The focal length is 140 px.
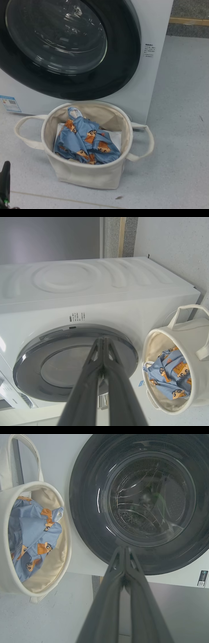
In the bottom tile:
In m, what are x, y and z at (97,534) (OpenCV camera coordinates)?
(-0.021, -0.013, 0.516)

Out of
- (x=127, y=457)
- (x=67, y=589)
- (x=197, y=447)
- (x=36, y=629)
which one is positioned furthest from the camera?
(x=67, y=589)

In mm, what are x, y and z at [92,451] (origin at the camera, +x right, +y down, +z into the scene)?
(-36, -259, 428)

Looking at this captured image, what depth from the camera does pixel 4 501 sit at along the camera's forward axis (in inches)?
12.89

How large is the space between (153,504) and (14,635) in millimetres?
760

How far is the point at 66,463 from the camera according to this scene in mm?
492

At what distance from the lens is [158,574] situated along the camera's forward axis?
480 millimetres

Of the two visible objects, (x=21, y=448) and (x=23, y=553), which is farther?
(x=21, y=448)

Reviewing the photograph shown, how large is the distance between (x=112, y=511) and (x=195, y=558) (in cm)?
32.9

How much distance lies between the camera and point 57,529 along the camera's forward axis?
440 mm

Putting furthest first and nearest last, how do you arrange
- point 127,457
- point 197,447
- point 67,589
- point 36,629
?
point 67,589 > point 36,629 > point 127,457 > point 197,447

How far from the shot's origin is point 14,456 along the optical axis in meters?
0.548

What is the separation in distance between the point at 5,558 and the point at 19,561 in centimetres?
8.9

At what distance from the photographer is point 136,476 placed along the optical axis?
0.470 meters

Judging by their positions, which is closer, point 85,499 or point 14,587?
point 14,587

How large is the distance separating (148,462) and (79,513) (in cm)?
28.0

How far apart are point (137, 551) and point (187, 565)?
191 millimetres

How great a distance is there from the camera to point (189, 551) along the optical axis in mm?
429

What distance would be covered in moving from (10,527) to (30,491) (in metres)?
0.142

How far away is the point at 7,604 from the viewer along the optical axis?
1.954 feet

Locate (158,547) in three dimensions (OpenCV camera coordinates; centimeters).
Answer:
(18.7, 3.1, 47.4)

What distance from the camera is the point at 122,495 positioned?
508mm

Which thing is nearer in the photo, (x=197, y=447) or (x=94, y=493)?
(x=197, y=447)
